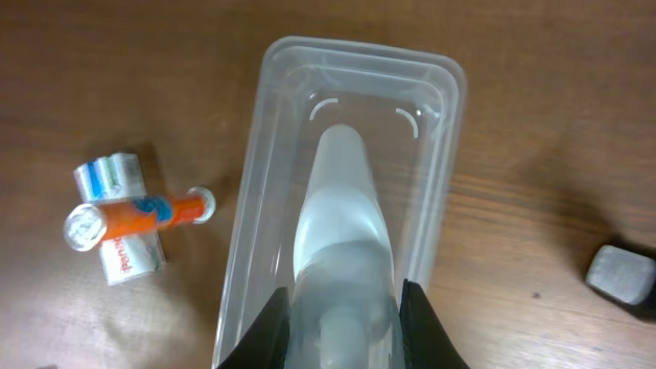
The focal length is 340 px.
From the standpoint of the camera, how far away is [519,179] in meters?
0.299

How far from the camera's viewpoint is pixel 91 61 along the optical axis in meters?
0.364

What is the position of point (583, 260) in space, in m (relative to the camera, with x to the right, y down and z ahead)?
(0.222, 0.066, 0.293)

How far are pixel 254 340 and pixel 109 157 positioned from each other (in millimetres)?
339

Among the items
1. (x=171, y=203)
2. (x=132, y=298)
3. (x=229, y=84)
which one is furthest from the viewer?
(x=132, y=298)

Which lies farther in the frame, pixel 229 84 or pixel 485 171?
pixel 229 84

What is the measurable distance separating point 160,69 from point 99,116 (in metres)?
0.088

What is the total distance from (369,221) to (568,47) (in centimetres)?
30.0

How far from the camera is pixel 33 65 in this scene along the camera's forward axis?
1.235 feet

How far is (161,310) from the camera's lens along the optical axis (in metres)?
0.361

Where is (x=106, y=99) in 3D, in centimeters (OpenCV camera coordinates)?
(-24.1, -9.2, 36.3)

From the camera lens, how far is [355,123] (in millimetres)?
319

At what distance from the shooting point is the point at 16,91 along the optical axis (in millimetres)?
381

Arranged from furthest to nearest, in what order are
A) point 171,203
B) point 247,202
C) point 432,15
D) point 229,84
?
point 229,84 > point 432,15 > point 171,203 > point 247,202

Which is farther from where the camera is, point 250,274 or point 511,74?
point 511,74

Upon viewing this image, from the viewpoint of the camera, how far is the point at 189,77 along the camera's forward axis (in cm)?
34.7

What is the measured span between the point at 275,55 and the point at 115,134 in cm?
24.0

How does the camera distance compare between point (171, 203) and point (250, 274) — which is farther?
point (171, 203)

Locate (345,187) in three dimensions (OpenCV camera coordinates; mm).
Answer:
(5, 1, 106)

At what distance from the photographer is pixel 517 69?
0.296m

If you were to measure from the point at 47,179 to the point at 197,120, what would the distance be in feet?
0.644

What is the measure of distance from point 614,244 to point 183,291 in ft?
1.339

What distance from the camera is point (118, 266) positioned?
333 millimetres
